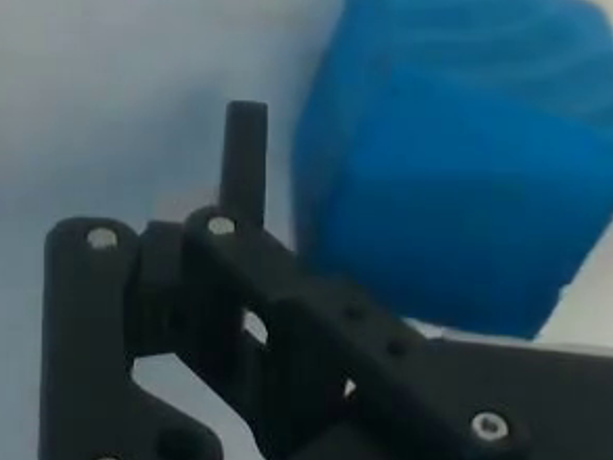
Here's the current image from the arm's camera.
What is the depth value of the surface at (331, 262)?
about 223 millimetres
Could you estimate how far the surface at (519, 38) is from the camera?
about 225 millimetres
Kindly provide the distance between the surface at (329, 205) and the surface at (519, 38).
about 44 millimetres
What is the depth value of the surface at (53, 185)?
about 276 millimetres
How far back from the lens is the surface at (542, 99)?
about 211 millimetres
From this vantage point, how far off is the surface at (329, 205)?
about 219 millimetres
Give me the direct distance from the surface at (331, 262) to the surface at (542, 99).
about 45 millimetres
